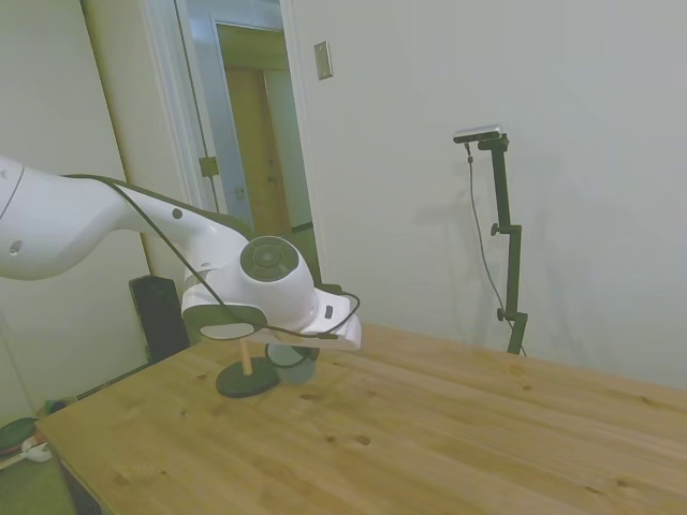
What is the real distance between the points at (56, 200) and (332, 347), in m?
0.436
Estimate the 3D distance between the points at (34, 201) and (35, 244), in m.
0.039
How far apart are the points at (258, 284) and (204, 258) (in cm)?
10.7
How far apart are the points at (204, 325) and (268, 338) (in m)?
0.180
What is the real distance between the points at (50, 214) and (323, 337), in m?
0.371
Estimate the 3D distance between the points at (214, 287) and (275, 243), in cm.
9.4
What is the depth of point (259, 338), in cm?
70.3
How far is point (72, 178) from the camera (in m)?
0.445
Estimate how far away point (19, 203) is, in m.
0.378
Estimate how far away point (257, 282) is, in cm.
50.2
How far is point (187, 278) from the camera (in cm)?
55.9
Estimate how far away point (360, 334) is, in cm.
67.5
